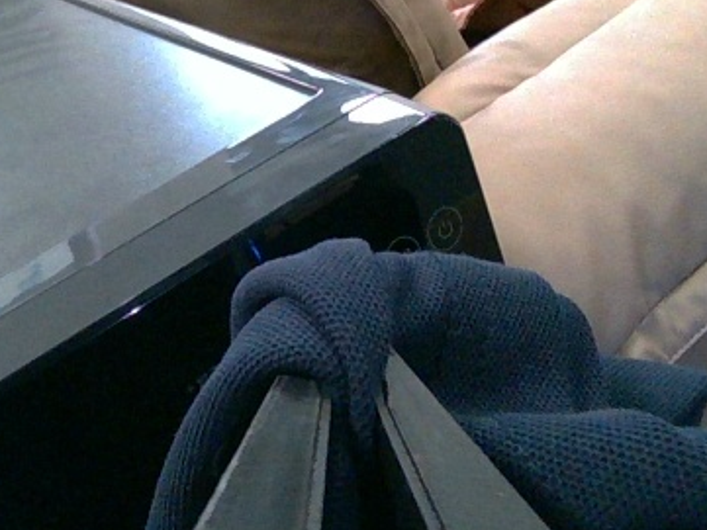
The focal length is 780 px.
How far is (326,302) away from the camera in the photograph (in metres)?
0.090

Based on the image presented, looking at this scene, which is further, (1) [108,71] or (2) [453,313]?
(1) [108,71]

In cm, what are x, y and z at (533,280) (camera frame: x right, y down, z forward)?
(2.7, 0.2, 12.5)

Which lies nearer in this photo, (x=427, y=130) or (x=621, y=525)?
(x=621, y=525)

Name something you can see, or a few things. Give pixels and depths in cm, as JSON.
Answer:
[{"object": "clothes", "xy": [529, 382], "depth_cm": 12.0}]

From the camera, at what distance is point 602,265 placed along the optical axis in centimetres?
47.9

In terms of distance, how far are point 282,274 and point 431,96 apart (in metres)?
0.560

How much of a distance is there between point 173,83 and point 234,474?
364 millimetres

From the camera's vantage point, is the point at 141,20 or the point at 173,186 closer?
the point at 173,186

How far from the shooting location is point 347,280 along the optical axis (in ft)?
0.309

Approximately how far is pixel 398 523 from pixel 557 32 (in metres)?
0.661

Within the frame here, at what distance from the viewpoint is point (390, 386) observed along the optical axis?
0.087m

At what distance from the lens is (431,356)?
4.48 inches

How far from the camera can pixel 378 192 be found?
0.999 ft

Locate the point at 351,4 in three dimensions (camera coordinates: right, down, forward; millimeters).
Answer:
(-2, -228, 678)

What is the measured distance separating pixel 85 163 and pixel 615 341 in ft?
1.049

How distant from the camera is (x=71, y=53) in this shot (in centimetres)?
47.7

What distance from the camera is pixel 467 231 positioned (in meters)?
0.336
